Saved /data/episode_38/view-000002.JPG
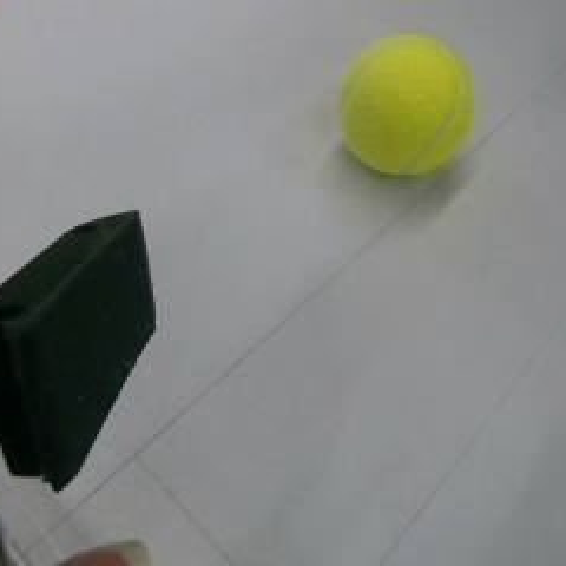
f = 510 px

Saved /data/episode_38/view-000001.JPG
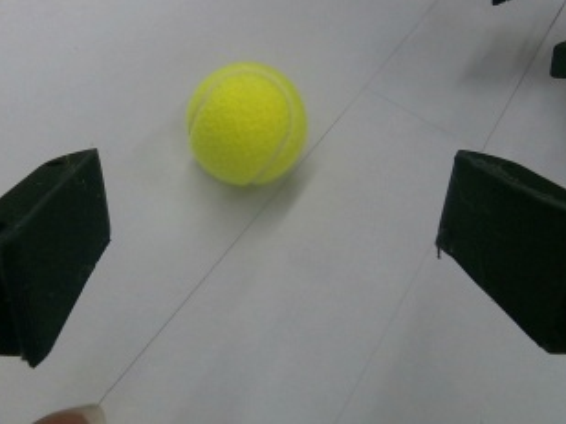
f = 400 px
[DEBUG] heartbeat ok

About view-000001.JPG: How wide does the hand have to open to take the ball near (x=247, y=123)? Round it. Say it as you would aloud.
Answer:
six centimetres
